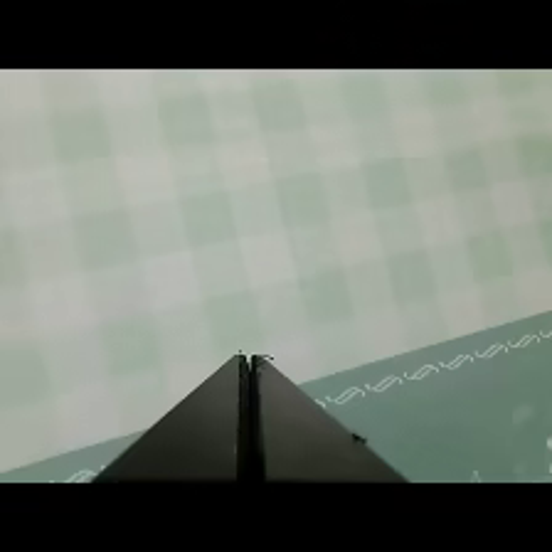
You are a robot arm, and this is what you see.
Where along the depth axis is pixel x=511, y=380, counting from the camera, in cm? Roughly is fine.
50 centimeters.
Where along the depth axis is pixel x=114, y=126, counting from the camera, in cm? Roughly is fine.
43 centimeters.
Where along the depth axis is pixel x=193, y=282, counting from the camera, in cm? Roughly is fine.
43 centimeters.
